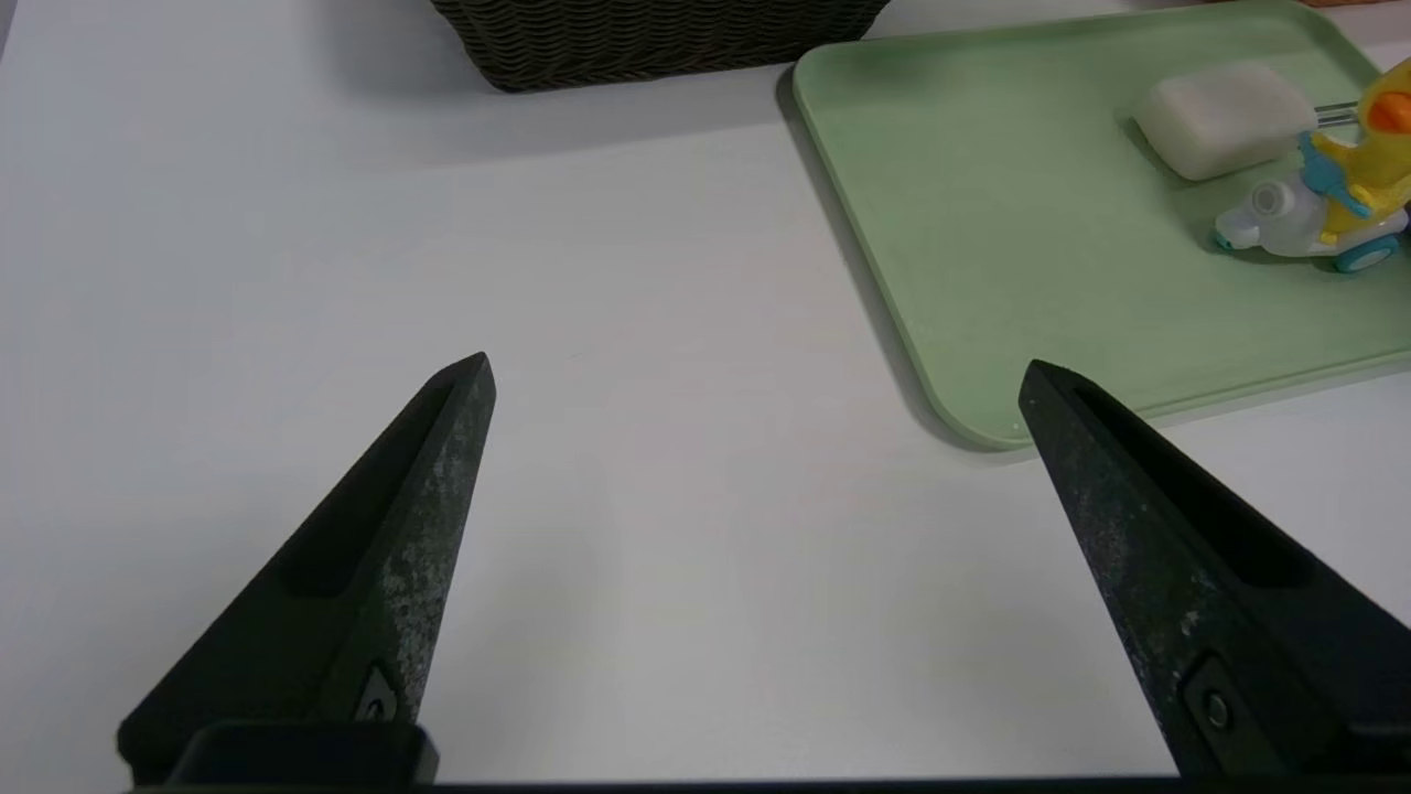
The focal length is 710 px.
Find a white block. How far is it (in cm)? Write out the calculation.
Position in the image: (1227, 114)
Endpoints: (1147, 140), (1303, 94)
Span in the image = √((1303 − 1147)² + (140 − 94)²) = 163 px
True span ≈ 9.2 cm
Distance = focal length × true span / span in the image = 710 × 9.2 / 163 = 40.1 cm
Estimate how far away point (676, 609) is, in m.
0.276
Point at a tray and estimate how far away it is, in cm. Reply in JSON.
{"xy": [1031, 227], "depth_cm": 38.0}
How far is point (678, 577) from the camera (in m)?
0.283
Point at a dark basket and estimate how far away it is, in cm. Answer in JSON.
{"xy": [541, 42], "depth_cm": 37.0}
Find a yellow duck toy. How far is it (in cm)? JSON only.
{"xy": [1374, 161], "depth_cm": 32.5}
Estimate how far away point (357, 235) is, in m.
0.351
